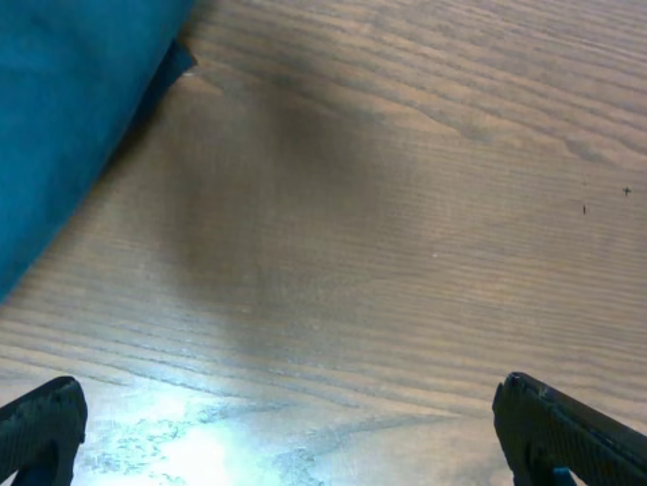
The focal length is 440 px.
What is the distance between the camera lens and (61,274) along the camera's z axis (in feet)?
0.776

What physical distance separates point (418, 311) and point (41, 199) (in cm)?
21.6

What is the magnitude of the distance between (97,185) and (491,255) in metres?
0.251

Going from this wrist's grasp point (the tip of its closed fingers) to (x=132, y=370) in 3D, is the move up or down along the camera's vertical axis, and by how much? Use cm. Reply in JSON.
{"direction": "down", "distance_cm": 3.8}

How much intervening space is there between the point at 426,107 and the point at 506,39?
0.084 m

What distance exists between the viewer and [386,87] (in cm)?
29.6

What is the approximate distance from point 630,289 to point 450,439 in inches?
6.52

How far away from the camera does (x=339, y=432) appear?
25.9 cm

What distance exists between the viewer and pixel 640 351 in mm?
311

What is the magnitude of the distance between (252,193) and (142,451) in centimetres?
16.0

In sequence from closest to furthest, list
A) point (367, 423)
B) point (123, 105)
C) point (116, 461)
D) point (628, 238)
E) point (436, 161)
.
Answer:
1. point (123, 105)
2. point (116, 461)
3. point (367, 423)
4. point (436, 161)
5. point (628, 238)

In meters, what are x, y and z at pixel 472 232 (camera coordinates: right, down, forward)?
(0.097, -0.007, 0.295)

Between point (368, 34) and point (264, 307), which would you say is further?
point (368, 34)

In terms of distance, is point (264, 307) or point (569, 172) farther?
point (569, 172)

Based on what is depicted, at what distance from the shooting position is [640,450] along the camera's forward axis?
0.065 m

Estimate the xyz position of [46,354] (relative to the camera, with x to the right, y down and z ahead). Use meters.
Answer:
(-0.153, 0.061, 0.229)

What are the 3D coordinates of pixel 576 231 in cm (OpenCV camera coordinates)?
(17.3, -0.8, 31.2)

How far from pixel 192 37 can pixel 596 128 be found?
0.947 feet

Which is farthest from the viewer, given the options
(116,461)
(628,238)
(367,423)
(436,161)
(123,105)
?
(628,238)

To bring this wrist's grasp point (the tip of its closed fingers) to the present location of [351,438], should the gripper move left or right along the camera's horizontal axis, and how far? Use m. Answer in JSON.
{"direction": "right", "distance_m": 0.024}

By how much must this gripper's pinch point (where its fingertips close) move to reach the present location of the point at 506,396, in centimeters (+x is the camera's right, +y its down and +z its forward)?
(4.7, -0.1, 0.1)

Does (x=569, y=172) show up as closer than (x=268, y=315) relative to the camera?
No

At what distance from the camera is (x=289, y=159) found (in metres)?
0.275

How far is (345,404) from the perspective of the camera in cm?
26.2

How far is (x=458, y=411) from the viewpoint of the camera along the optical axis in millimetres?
277

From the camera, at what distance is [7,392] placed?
8.77 inches

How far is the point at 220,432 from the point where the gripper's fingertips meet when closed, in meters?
0.174
